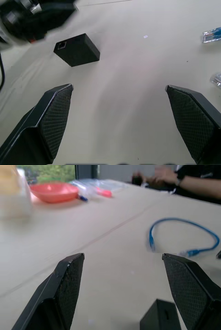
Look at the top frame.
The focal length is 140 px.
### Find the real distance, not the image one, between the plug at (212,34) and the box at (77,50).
16.4 centimetres

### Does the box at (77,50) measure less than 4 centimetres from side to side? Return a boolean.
False

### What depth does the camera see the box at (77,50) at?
19.7 centimetres

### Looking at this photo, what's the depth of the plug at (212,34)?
14.1 centimetres

